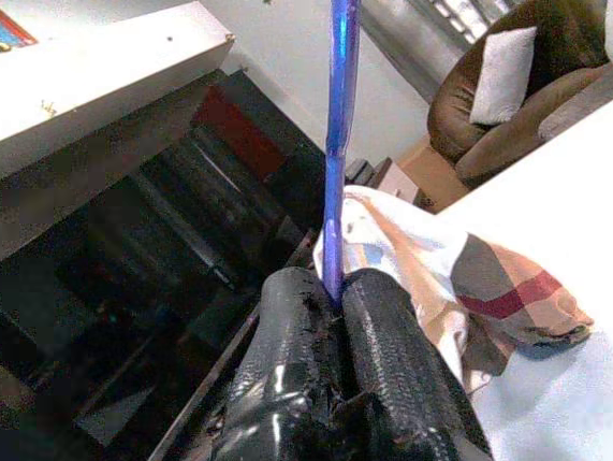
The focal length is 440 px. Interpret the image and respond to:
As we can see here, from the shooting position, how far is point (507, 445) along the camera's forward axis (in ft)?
0.976

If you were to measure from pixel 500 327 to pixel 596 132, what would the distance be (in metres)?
0.362

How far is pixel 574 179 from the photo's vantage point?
0.501 meters

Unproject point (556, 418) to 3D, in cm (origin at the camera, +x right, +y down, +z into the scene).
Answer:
(16.2, 12.2, 28.5)

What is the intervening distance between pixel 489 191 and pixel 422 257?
41.8 centimetres

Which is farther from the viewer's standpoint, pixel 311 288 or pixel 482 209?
pixel 482 209

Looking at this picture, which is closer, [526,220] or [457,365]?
[457,365]

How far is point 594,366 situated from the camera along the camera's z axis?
293 mm

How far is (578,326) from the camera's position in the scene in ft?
1.030

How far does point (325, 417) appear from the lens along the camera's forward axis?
0.195 ft

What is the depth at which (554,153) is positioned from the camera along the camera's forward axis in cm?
59.4

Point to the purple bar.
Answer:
(340, 113)

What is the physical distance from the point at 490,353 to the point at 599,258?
119 mm

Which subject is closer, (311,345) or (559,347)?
(311,345)

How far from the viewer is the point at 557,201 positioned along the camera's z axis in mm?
495

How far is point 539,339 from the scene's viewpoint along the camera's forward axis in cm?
32.1

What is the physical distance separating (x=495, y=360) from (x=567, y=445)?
101mm

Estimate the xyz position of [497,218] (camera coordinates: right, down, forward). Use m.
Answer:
(0.251, -0.015, 0.580)
